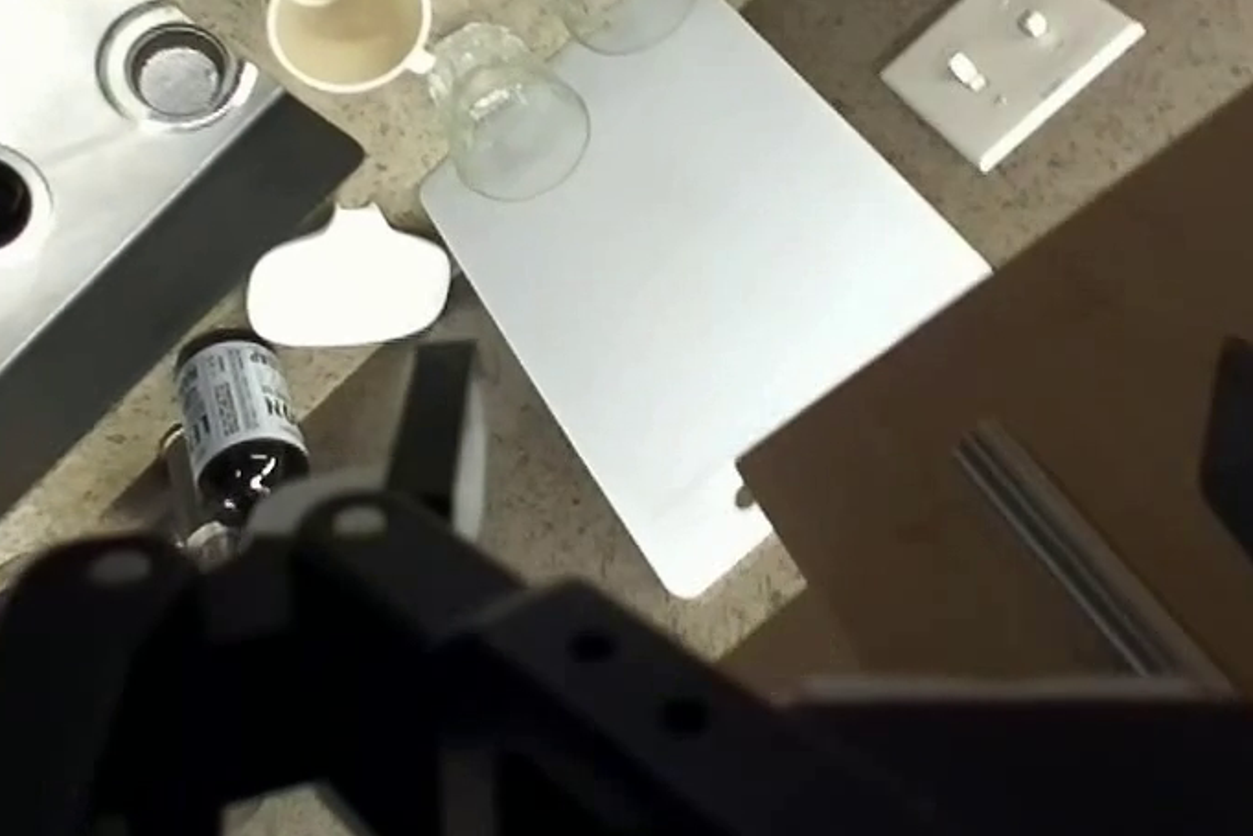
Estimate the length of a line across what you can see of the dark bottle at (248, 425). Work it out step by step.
Actual span: about 7.2 cm
Edges: (184, 437), (295, 418)
Span in pixels = sqrt((295 - 184)^2 + (437 - 418)^2) = 113 px
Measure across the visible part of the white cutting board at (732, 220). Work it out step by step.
Actual span: about 24.1 cm
Edges: (548, 405), (837, 116)
Span in pixels = sqrt((837 - 548)^2 + (405 - 116)^2) = 409 px
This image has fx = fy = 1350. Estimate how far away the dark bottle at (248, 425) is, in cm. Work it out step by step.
Distance = focal length * actual span / span in pixels = 1350 * 7.2 / 113 = 86.0 cm
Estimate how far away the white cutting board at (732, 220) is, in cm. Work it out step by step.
Distance = focal length * actual span / span in pixels = 1350 * 24.1 / 409 = 79.5 cm
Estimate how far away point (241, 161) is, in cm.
101.2
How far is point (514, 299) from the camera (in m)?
0.854
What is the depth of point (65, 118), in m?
0.982
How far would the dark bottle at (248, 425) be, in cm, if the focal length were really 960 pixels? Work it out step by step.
Distance = focal length * actual span / span in pixels = 960 * 7.2 / 113 = 61.2 cm
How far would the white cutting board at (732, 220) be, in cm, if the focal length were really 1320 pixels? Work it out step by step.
Distance = focal length * actual span / span in pixels = 1320 * 24.1 / 409 = 77.8 cm
